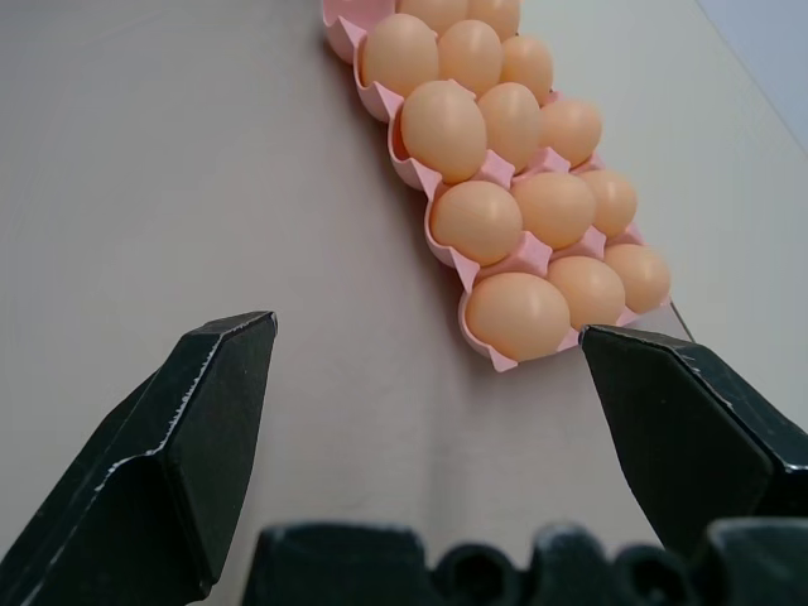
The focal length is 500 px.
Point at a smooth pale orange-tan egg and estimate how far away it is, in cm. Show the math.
Location: (518, 312)
Edge pixels: (475, 286), (561, 341)
Apparent size = √((561 - 475)² + (341 - 286)²) = 102 px
True size ≈ 4.3 cm
Distance = focal length · true size / apparent size = 500 · 4.3 / 102 = 21.1 cm
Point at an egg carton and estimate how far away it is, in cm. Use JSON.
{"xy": [349, 19], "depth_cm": 27.2}
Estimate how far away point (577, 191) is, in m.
0.243
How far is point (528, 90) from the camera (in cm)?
25.9
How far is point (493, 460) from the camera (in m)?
0.206
